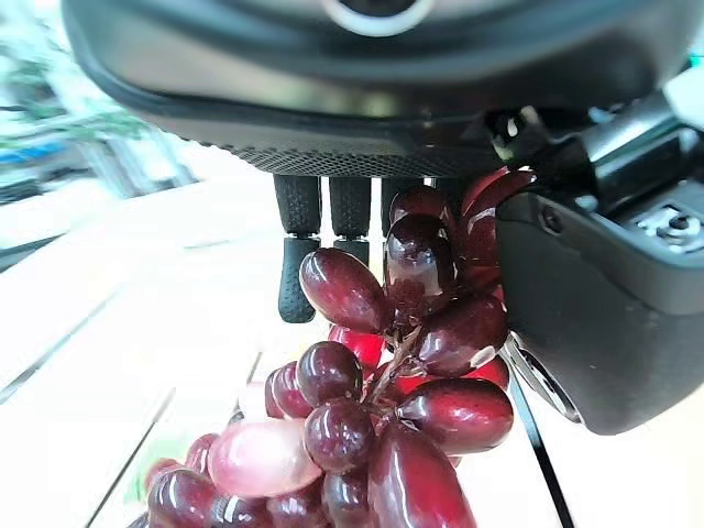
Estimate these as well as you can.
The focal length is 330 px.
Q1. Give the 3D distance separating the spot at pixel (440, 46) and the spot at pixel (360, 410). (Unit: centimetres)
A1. Somewhere around 7.6 centimetres.

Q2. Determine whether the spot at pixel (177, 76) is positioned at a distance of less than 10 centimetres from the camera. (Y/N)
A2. Y

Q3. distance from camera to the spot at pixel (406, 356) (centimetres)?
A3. About 9.6 centimetres from the camera.

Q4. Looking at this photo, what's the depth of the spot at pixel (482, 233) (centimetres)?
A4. The depth is 9.2 centimetres.

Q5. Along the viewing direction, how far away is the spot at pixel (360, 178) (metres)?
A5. 0.126 metres.

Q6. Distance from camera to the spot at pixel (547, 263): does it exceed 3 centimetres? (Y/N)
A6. Y

